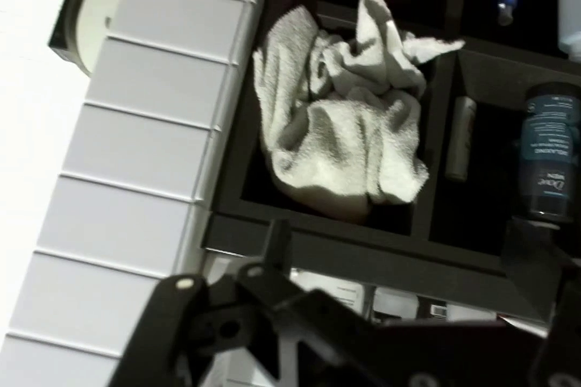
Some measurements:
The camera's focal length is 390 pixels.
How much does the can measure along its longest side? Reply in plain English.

In the real world, the longest dimension of the can is about 17.0 centimeters.

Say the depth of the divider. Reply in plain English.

Along the camera's viewing axis, the divider is 44.5 centimeters out.

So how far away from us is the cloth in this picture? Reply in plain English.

In this image, the depth of the cloth is roughly 41.8 centimeters.

